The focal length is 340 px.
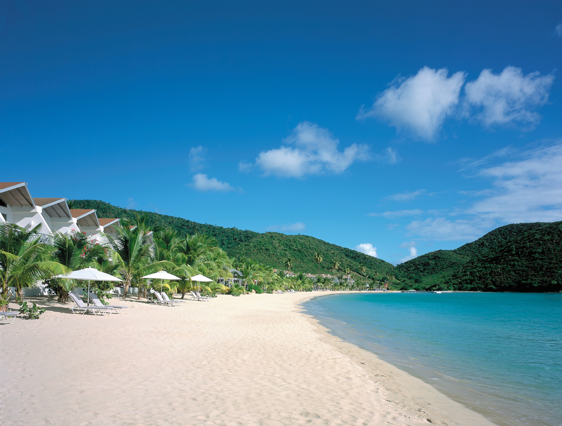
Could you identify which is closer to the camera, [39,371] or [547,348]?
[39,371]

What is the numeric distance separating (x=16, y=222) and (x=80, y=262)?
639cm

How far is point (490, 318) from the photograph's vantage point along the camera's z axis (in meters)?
28.9

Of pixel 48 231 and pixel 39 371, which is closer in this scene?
pixel 39 371

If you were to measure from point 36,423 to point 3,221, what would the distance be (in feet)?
45.4

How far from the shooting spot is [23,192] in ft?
58.7

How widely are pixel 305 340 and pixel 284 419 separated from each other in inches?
283

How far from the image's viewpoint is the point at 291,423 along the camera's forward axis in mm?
4375

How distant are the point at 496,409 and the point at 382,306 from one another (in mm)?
36424

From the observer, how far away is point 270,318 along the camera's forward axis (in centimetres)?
1764

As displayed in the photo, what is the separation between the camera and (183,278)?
81.5 ft

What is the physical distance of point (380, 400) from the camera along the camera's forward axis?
5797mm

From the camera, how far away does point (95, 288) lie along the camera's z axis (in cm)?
1680

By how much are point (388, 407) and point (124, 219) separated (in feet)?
84.5

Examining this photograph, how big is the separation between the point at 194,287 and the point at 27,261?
53.9 feet

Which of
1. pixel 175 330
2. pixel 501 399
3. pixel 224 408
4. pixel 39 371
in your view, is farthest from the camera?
pixel 175 330

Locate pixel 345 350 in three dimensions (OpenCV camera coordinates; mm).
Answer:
(1964, 4154, 10398)

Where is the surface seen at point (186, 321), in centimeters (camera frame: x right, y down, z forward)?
(-373, 430, 1356)

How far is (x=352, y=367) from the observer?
796cm

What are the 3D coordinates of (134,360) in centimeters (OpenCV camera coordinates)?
(-298, 301, 702)

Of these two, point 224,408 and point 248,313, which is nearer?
point 224,408

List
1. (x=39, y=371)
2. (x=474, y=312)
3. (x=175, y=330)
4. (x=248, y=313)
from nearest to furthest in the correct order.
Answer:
1. (x=39, y=371)
2. (x=175, y=330)
3. (x=248, y=313)
4. (x=474, y=312)

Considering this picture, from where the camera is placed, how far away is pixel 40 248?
1234 cm
